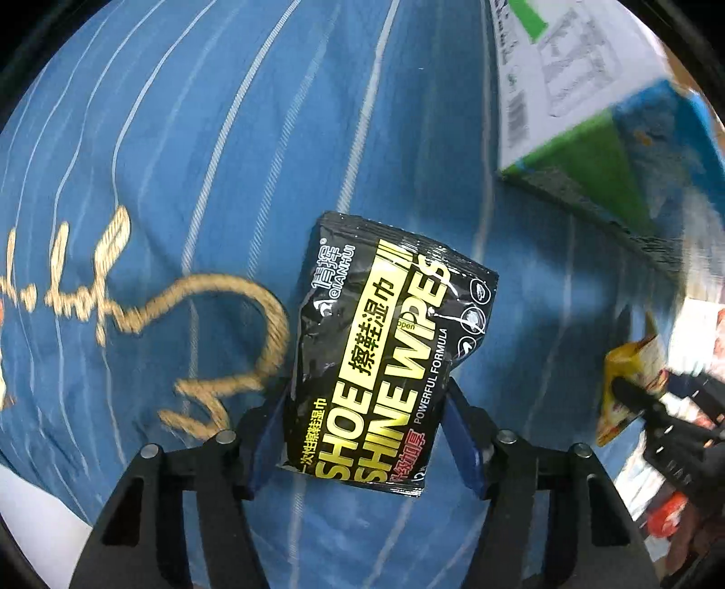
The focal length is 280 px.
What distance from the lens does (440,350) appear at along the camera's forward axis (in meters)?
0.10

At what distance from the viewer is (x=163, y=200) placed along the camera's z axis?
3.58 inches

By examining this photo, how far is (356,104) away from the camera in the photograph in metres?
0.10

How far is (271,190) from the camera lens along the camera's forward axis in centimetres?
9.9

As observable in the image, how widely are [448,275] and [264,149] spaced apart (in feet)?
0.29

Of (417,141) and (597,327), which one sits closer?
(417,141)

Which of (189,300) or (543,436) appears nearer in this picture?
(189,300)

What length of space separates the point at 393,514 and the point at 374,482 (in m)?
0.05

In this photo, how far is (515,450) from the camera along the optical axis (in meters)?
0.06

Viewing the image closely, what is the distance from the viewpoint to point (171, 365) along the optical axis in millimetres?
102

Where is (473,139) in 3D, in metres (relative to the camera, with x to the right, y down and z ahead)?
(0.049, -0.077, 0.106)

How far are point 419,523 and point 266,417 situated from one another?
0.388ft

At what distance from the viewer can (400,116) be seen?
3.99 inches

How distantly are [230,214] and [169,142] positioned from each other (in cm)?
5.4

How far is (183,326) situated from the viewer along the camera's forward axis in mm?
101

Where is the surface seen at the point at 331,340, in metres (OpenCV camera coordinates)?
(-0.012, 0.012, 0.092)

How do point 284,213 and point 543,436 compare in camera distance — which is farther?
point 543,436

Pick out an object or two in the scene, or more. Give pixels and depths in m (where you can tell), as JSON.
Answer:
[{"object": "blue striped cloth", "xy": [226, 158], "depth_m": 0.094}, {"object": "snack packet", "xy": [622, 361]}, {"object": "printed cardboard box", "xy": [589, 113]}]
